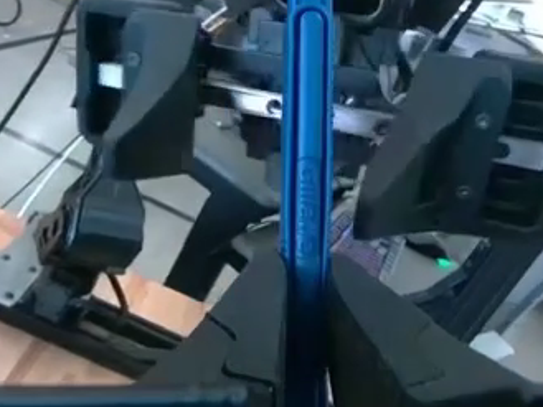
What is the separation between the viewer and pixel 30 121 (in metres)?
2.52

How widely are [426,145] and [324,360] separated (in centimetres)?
8.7

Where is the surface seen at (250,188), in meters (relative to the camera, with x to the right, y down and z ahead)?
(-0.030, -0.021, 0.738)

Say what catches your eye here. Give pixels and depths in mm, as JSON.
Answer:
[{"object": "blue razor", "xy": [296, 162], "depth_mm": 99}]

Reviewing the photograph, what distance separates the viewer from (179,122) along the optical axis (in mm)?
185

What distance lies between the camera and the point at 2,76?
286.8cm

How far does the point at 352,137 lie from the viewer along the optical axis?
20.6cm

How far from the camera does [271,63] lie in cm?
20.3

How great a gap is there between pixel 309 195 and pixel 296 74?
2.3 centimetres

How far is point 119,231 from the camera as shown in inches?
19.51

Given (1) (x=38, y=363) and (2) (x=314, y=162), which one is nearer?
(2) (x=314, y=162)

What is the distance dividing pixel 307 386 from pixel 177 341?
54.3 cm

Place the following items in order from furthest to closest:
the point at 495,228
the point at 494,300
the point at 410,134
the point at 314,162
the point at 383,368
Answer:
the point at 494,300 → the point at 495,228 → the point at 410,134 → the point at 314,162 → the point at 383,368

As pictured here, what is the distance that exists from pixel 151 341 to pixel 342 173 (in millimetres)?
446

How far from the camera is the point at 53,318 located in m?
0.54

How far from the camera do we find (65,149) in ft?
7.93

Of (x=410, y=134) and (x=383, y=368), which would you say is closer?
(x=383, y=368)

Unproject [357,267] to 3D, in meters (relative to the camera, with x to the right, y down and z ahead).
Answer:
(0.015, 0.012, 0.098)
